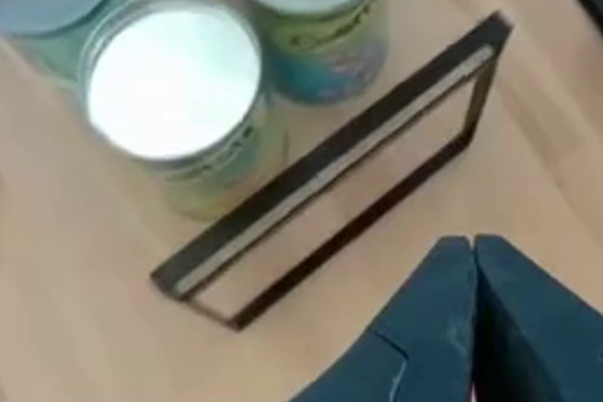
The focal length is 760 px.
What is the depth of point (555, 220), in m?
0.52
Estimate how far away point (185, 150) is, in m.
0.28
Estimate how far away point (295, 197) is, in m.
0.34
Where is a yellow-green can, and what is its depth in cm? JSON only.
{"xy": [174, 94], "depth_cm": 28.2}
